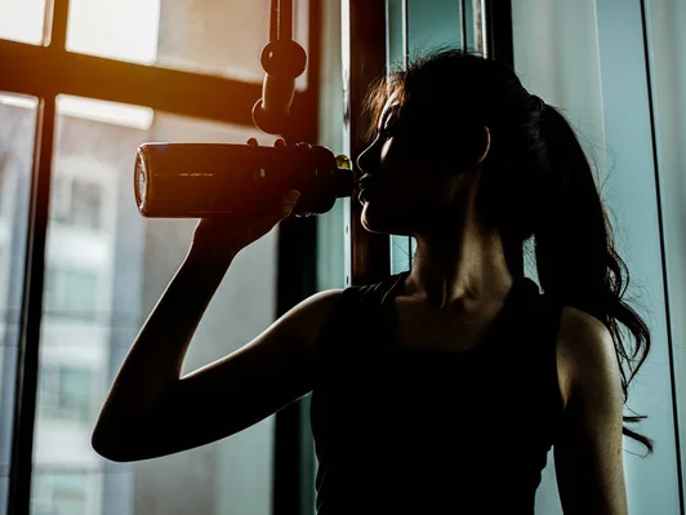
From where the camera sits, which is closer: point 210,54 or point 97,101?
point 97,101

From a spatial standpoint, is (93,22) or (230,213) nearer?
(230,213)

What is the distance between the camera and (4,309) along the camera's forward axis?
129 cm

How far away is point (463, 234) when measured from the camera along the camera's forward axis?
0.72 metres

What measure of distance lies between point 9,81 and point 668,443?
1.17 m

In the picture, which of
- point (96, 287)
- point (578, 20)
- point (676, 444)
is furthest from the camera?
point (96, 287)

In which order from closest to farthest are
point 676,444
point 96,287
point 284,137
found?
point 284,137, point 676,444, point 96,287

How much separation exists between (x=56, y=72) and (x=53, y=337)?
1.55ft

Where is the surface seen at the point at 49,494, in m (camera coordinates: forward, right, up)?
(1.27, -0.51, -0.42)

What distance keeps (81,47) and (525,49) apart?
809 mm

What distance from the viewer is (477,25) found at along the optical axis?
1.07 m

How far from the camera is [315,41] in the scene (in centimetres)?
160

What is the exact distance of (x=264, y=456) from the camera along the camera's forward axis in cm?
150

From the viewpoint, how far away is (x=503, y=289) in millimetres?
732

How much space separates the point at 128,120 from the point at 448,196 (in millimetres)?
898

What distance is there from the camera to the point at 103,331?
1.47 meters

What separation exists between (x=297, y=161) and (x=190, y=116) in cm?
80

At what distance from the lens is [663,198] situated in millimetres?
888

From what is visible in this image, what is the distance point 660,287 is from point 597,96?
271 mm

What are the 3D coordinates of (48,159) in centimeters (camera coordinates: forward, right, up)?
(125, -51, 17)

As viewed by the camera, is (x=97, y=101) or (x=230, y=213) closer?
(x=230, y=213)

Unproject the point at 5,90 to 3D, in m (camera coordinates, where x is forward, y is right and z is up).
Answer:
(1.26, -0.59, 0.29)

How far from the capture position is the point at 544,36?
1042 millimetres
